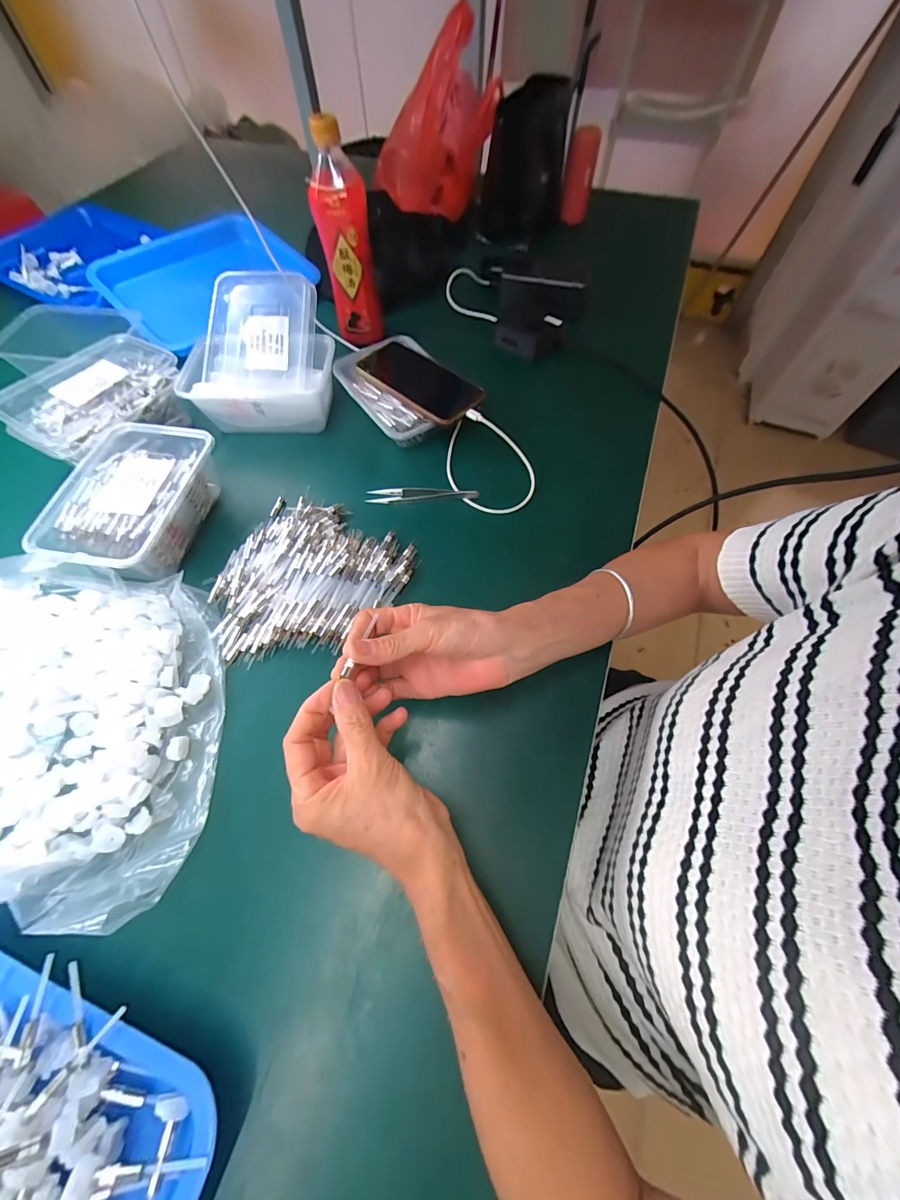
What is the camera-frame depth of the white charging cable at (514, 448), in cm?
46.6
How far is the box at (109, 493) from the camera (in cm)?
41.5
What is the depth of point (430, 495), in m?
0.45
